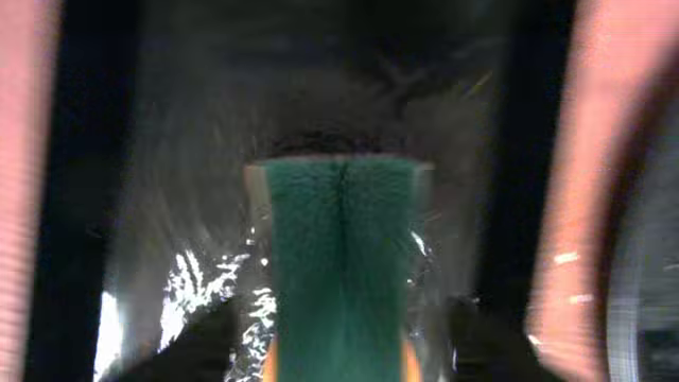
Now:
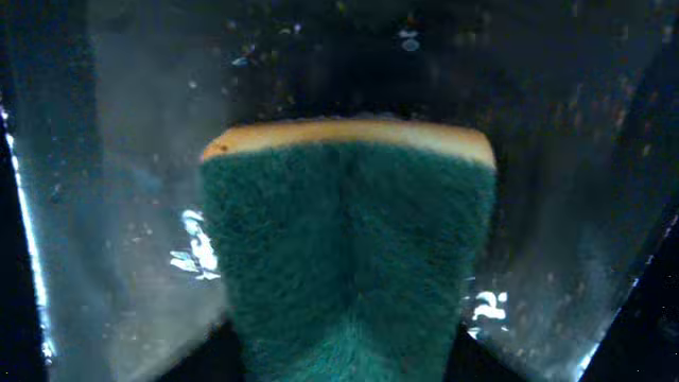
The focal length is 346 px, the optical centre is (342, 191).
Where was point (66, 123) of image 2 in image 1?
[157, 172]
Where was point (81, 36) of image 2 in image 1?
[175, 128]
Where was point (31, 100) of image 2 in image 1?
[141, 160]
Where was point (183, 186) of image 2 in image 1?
[219, 204]
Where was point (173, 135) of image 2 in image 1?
[217, 175]
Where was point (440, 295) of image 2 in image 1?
moved
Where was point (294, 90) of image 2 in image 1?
[283, 149]
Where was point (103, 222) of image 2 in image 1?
[167, 231]
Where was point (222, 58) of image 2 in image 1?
[247, 135]
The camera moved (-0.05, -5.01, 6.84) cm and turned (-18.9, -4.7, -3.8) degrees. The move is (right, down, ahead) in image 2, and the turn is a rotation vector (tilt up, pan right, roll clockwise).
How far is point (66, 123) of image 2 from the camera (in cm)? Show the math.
Match in image 1: (157, 172)
Lens distortion: small
Without the rotation = (157, 172) rotated by (18.9, 4.7, 3.8) degrees = (185, 42)
Parallax in x = 185 − 66 = 119 px
Pixels from centre = 185 − 342 = -157 px
Depth = (focal length × move right − pixels from centre × move ahead) ÷ parallax = (346 × (-0.05) − (-157) × 6.84) ÷ 119 = (-17.3 − (-1073.88)) ÷ 119 = 1056.58 ÷ 119 = 8.9 cm
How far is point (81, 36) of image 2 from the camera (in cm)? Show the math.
Match in image 1: (175, 128)
Lens distortion: small
Without the rotation = (175, 128) rotated by (18.9, 4.7, 3.8) degrees = (199, -9)
Parallax in x = 199 − 81 = 118 px
Pixels from centre = 199 − 342 = -143 px
Depth = (focal length × move right − pixels from centre × move ahead) ÷ parallax = (346 × (-0.05) − (-143) × 6.84) ÷ 118 = (-17.3 − (-978.12)) ÷ 118 = 960.82 ÷ 118 = 8.1 cm
